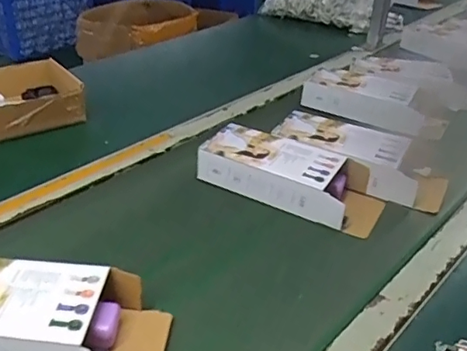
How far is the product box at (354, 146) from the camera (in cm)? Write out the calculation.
Endpoints: (272, 132), (447, 184)
Physical span ≈ 27.3 cm
Span in the image = sqrt((447 - 272)^2 + (184 - 132)^2) = 183 px
Focal length ≈ 520 px
Distance from the camera = focal length * physical span / span in the image = 520 * 27.3 / 183 = 77.6 cm
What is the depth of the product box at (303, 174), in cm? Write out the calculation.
Endpoints: (201, 144), (383, 208)
Physical span ≈ 27.3 cm
Span in the image = sqrt((383 - 201)^2 + (208 - 144)^2) = 193 px
Distance from the camera = focal length * physical span / span in the image = 520 * 27.3 / 193 = 73.6 cm
